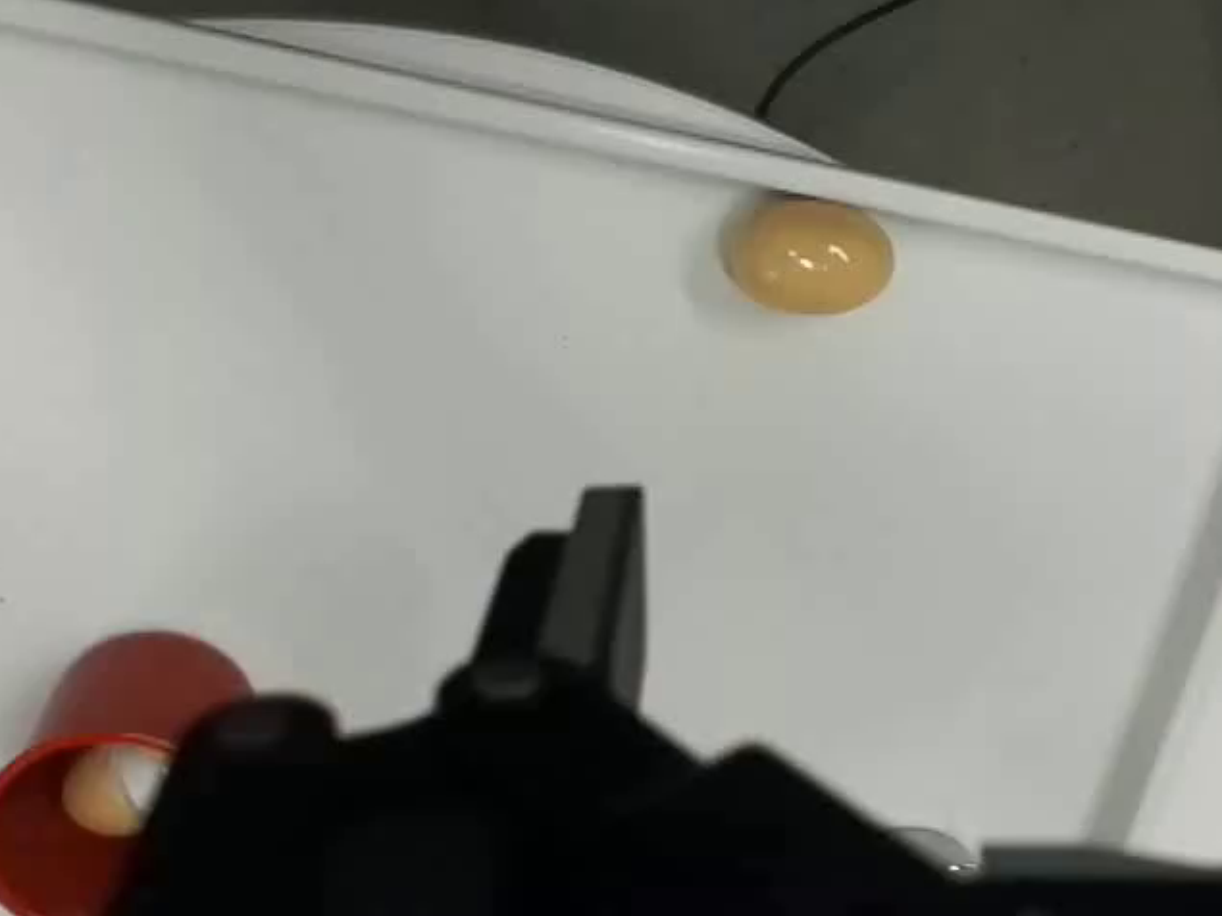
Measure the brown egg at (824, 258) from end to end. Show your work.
Actual size ≈ 6.6 cm
Edges: (725, 248), (892, 265)
Size in the image = √((892 − 725)² + (265 − 248)²) = 168 px
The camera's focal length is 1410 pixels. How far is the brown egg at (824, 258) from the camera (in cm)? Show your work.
Distance = focal length × actual size / size in the image = 1410 × 6.6 / 168 = 55.4 cm
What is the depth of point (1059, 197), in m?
1.460
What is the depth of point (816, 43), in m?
1.373
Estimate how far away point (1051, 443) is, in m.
0.623
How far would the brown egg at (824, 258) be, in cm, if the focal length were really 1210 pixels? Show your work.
Distance = focal length × actual size / size in the image = 1210 × 6.6 / 168 = 47.5 cm
